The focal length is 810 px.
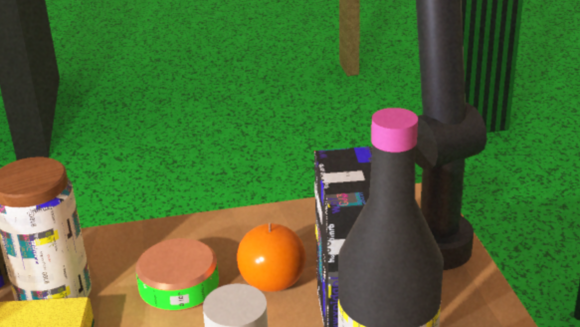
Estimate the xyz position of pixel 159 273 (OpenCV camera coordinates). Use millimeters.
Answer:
(-133, 112, 830)

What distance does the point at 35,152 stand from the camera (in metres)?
2.70

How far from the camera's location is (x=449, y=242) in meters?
0.86

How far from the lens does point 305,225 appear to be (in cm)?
95.4

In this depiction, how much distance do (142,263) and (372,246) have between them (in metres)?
0.35

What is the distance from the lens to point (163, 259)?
850 mm

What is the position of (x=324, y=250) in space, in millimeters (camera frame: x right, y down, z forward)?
(31, 78, 735)

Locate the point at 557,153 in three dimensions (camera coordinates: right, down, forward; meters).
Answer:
(0.862, -0.034, 2.642)

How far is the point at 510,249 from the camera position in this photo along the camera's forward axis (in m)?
2.22

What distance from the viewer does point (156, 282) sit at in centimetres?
81.8

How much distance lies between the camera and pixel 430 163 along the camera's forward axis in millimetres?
812

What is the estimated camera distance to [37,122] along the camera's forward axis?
8.673ft

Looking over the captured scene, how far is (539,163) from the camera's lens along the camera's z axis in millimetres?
2593
